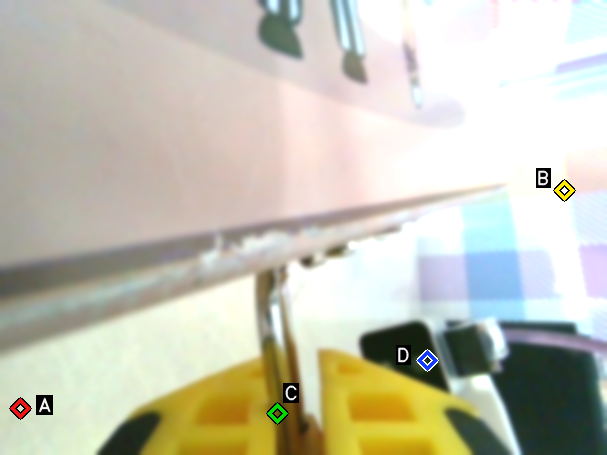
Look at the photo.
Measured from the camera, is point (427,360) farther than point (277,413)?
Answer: Yep
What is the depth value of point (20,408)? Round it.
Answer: Approx. 10 cm
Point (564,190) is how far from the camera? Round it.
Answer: Approx. 64 cm
